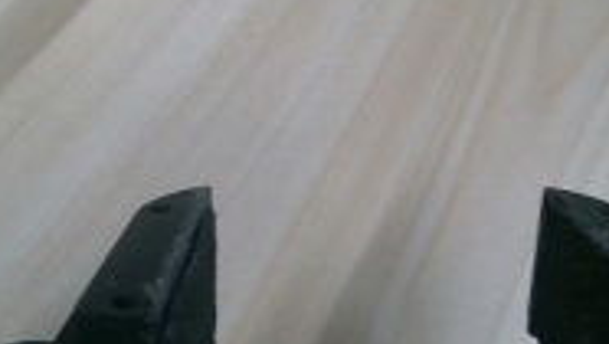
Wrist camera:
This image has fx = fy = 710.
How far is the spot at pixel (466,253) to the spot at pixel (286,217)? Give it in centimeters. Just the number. 3.8
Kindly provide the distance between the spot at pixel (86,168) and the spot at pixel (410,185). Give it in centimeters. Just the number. 6.6
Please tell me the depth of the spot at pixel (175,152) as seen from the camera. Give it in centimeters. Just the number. 14.6
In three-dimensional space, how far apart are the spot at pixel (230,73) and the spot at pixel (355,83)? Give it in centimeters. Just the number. 2.7
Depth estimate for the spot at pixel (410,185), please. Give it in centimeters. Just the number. 15.0
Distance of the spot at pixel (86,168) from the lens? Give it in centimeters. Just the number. 14.2
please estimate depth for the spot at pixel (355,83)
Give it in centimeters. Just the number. 15.9
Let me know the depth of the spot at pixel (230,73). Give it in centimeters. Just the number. 15.6
